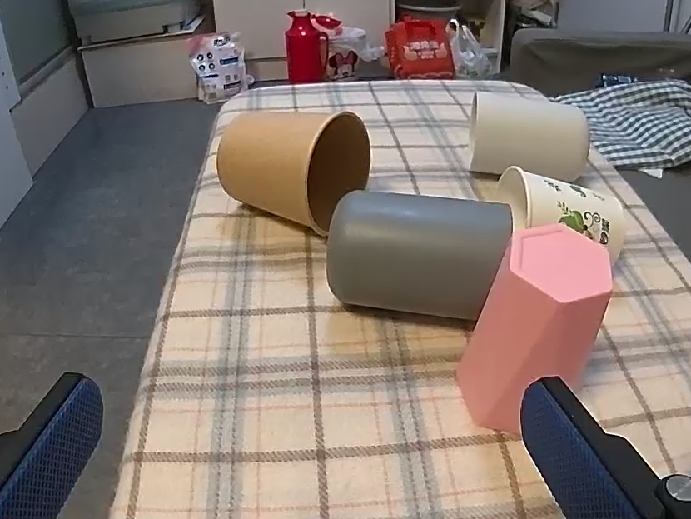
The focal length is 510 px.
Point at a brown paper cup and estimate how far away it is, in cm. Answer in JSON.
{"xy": [288, 167], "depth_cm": 33.5}
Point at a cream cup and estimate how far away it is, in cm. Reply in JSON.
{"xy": [529, 142], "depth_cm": 39.1}
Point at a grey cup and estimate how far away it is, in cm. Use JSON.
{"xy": [412, 264], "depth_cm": 26.8}
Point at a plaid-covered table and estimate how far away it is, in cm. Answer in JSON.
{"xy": [329, 454], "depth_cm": 23.8}
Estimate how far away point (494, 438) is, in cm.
23.7
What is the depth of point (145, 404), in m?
0.26
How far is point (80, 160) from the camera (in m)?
1.64
